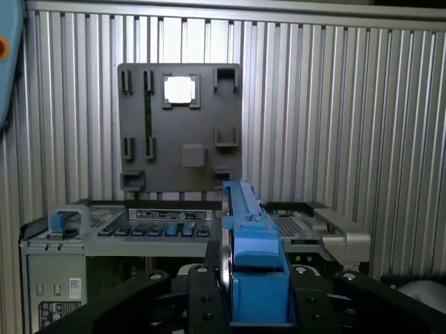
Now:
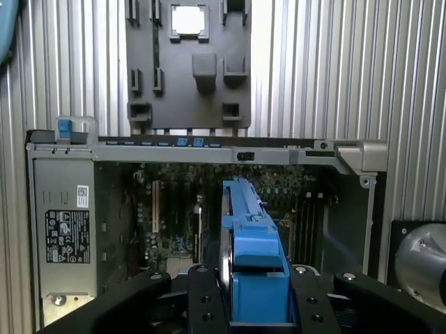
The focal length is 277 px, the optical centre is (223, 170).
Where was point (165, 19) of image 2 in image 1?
[157, 89]
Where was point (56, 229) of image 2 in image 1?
[49, 319]
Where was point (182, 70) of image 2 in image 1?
[173, 138]
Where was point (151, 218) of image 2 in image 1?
hidden
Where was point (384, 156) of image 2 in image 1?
[366, 245]
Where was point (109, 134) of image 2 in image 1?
[103, 197]
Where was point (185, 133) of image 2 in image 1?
[177, 197]
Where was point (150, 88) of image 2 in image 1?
[142, 155]
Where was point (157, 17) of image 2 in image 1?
[149, 89]
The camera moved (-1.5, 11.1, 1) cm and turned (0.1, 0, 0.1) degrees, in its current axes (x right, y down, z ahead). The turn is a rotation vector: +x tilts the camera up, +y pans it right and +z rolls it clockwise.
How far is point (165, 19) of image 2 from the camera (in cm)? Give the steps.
Same point in image 1: (157, 89)
Lens distortion: small
With the camera's turn undone = (157, 89) rotated by (-0.1, 0, -0.1) degrees = (157, 90)
Shift in y = 90 − 19 = 71 px
Pixels from centre = 90 − 170 = -80 px
Depth = (focal length × move down − pixels from centre × move ahead) / shift = (277 × 11.1 − (-80) × 1) / 71 = (3074.7 − (-80)) / 71 = 3154.7 / 71 = 44.4 cm
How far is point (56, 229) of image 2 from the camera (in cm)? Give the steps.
Same point in image 1: (49, 319)
Lens distortion: small
With the camera's turn undone = (49, 319) rotated by (-0.1, 0, -0.1) degrees = (49, 320)
Shift in y = 320 − 229 = 91 px
Pixels from centre = 320 − 170 = 150 px
Depth = (focal length × move down − pixels from centre × move ahead) / shift = (277 × 11.1 − 150 × 1) / 91 = (3074.7 − 150) / 91 = 2924.7 / 91 = 32.1 cm
